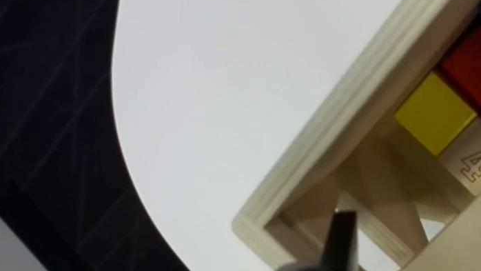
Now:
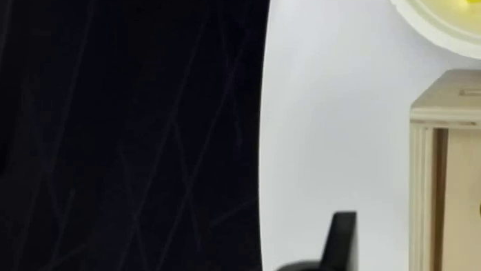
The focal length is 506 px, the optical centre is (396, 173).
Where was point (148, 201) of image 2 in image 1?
[97, 21]
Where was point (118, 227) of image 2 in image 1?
[57, 39]
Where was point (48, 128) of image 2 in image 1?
out of view
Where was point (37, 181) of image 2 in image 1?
out of view
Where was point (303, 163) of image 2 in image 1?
out of view
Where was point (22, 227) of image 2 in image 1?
out of view
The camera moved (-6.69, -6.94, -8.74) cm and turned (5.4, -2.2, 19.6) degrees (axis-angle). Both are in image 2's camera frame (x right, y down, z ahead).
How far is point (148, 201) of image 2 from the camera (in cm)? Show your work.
Same point in image 1: (97, 21)
Lens distortion: small
With the camera's turn undone = (97, 21) rotated by (-5.4, 2.2, -19.6) degrees = (102, 174)
Shift in x = 102 - 148 = -46 px
Pixels from centre = 102 - 396 = -294 px
Depth = (focal length × move right - pixels from centre × move ahead) / shift = (506 × (-6.69) - (-294) × (-8.74)) / (-46) = (-3385.14 - 2569.56) / (-46) = -5954.7 / (-46) = 129.4 cm
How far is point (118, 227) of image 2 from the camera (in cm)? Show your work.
Same point in image 1: (57, 39)
Lens distortion: small
With the camera's turn undone = (57, 39) rotated by (-5.4, 2.2, -19.6) degrees = (71, 204)
Shift in x = 71 - 118 = -47 px
Pixels from centre = 71 - 396 = -325 px
Depth = (focal length × move right - pixels from centre × move ahead) / shift = (506 × (-6.69) - (-325) × (-8.74)) / (-47) = (-3385.14 - 2840.5) / (-47) = -6225.64 / (-47) = 132.5 cm
